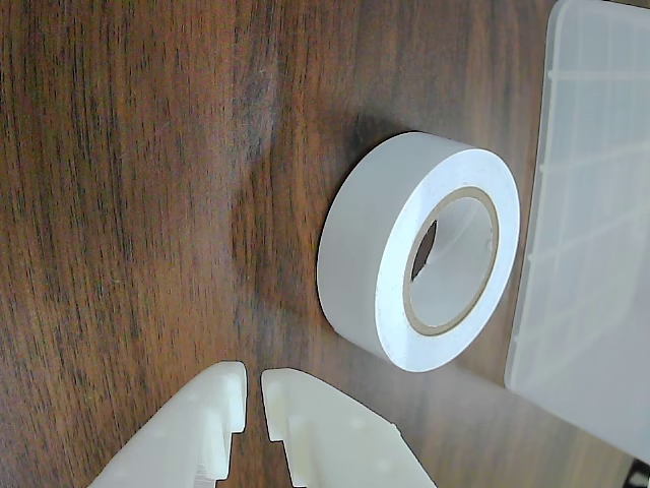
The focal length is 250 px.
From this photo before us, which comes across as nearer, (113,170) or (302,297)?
(113,170)

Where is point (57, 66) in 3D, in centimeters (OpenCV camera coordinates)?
(-8.9, -6.1, 8.3)

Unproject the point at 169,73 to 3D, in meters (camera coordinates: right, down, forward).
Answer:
(-0.059, -0.067, 0.098)

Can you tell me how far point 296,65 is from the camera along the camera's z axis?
120 mm

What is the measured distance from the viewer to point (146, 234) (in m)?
0.11

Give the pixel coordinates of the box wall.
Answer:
[584,234]

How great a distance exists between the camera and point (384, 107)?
0.15 metres

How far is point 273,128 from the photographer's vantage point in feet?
0.40

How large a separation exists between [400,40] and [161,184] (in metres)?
0.15

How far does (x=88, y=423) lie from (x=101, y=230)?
0.09 metres

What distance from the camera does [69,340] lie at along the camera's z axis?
100mm

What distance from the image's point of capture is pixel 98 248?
3.89 inches

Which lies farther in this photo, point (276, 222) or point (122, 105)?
point (276, 222)

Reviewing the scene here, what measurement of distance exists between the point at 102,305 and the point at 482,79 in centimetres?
26.7

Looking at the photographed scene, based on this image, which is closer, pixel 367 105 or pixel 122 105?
pixel 122 105

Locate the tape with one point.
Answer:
(405, 255)

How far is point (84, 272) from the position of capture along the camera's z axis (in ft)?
0.32

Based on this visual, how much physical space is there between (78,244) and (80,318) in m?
0.03

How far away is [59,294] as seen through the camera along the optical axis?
0.314 ft
